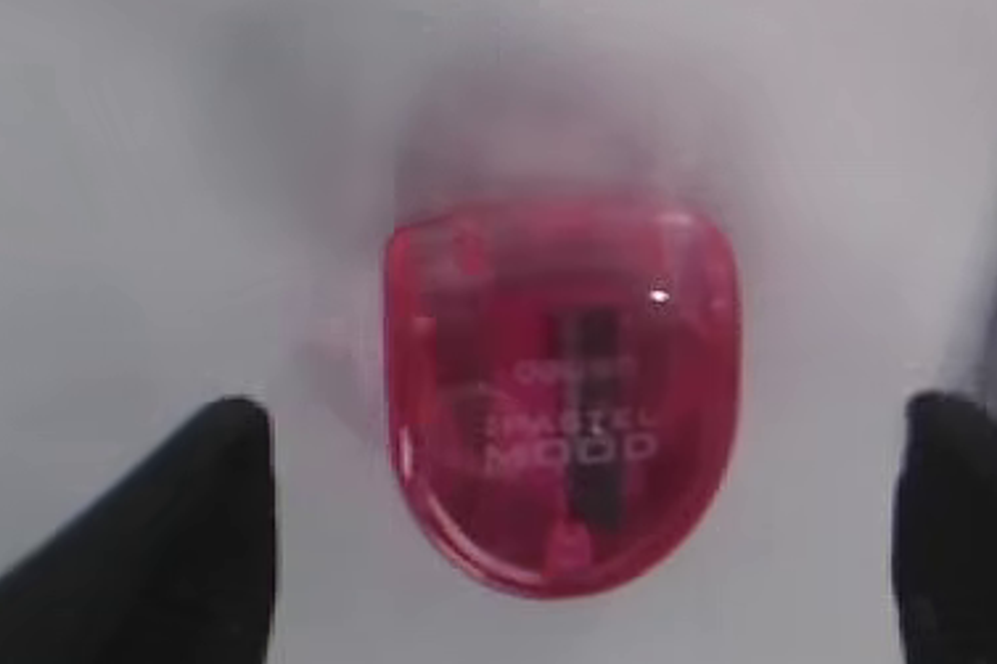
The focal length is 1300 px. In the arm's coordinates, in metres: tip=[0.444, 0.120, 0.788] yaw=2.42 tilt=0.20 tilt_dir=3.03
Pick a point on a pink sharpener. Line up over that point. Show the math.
Pink sharpener: pixel (564, 398)
Where the gripper would land: (569, 432)
Offset right in the image ≈ 0.000 m
Offset up in the image ≈ 0.004 m
Image right, in the arm's axes = (cos(yaw), sin(yaw)) = (cos(2.42), sin(2.42)) = (-0.751, 0.661)
Image up, in the arm's axes = (-sin(yaw), cos(yaw)) = (-0.661, -0.751)
Move = offset right × image right + offset up × image up = 0.000 × (-0.751, 0.661) + 0.004 × (-0.661, -0.751) = (-0.003, -0.003) m
New position = tip + move = (0.444, 0.120) + (-0.003, -0.003) = (0.441, 0.117) m
Distance to move = √((-0.003)² + (-0.003)²) = 0.004 m
Lined up already (within 0.02 m)? 0.004 < 0.02, so yes
